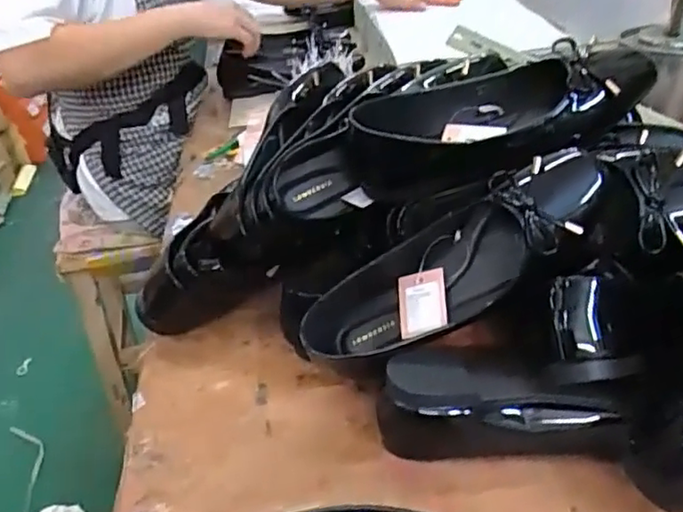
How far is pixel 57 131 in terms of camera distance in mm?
1116

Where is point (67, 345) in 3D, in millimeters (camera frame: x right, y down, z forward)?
(-734, 239, 1735)

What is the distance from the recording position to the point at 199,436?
1.663ft

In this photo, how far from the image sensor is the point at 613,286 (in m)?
0.451

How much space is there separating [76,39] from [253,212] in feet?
1.649

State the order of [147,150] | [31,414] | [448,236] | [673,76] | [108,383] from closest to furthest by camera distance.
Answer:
[448,236] → [673,76] → [147,150] → [108,383] → [31,414]

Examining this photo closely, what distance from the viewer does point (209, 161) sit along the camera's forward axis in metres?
0.903

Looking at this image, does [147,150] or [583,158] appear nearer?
[583,158]

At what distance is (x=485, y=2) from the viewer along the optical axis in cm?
124.7

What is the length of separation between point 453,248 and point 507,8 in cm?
89.7

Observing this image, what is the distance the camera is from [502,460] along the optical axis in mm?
463

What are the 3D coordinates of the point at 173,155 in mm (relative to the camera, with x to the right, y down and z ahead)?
(-277, -167, 1072)

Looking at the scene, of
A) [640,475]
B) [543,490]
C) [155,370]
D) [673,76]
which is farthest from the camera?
[673,76]

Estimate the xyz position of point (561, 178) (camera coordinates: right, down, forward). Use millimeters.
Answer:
(162, -57, 478)

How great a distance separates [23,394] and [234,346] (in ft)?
4.031

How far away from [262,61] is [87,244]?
1.444 feet

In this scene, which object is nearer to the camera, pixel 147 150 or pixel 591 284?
pixel 591 284

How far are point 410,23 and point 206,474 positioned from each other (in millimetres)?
979

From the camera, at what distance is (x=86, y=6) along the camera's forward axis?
38.50 inches

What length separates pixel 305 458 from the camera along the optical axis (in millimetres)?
485

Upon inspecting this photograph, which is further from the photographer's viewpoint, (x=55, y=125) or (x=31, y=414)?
(x=31, y=414)

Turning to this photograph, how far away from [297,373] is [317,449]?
0.086 m

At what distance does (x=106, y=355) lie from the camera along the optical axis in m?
1.255
